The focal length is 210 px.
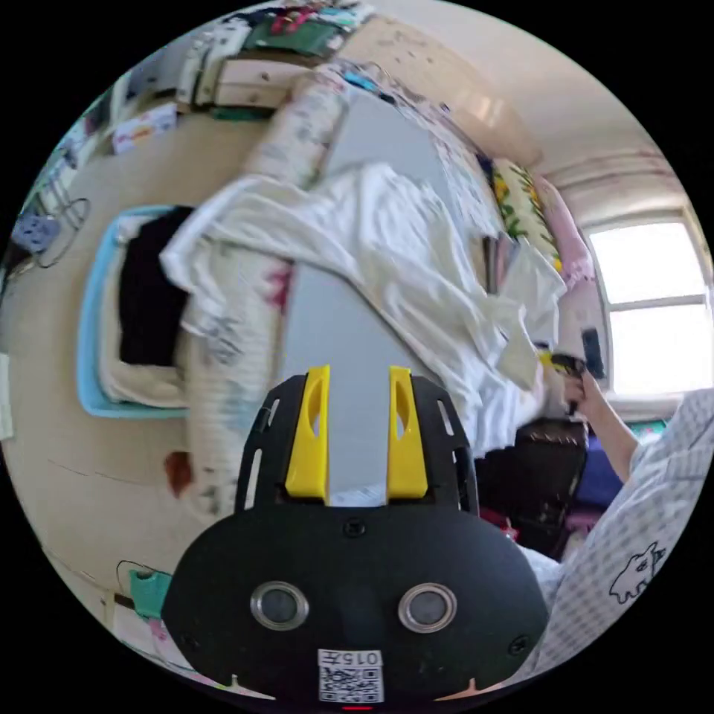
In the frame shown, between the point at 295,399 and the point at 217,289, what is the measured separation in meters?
0.247

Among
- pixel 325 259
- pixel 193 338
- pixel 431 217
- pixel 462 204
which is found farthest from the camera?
pixel 462 204

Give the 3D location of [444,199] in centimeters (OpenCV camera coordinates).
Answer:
(27.1, -53.3, 51.8)

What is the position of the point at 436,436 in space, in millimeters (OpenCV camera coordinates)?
(30, 29, 77)

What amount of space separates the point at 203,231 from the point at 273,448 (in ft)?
1.119

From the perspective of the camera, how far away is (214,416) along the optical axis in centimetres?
22.1

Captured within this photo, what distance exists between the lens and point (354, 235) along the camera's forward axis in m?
0.322

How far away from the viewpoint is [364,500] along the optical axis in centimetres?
30.8

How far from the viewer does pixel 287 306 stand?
259mm

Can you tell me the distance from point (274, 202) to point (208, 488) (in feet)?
1.450

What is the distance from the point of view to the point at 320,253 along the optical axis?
0.288 m

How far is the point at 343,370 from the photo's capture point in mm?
301

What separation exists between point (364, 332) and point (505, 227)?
1234 mm

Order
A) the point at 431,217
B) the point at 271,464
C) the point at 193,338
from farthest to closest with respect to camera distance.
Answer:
the point at 431,217
the point at 193,338
the point at 271,464

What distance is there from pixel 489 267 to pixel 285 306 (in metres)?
0.678

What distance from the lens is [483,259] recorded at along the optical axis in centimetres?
59.9

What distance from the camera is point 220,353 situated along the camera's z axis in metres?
0.231

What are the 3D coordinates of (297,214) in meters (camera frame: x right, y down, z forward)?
(-0.102, -0.243, 0.278)

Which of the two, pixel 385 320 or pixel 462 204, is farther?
pixel 462 204

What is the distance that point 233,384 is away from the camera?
0.234m

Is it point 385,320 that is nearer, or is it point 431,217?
point 385,320

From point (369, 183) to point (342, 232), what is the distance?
0.161m

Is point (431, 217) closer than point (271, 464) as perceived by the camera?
No
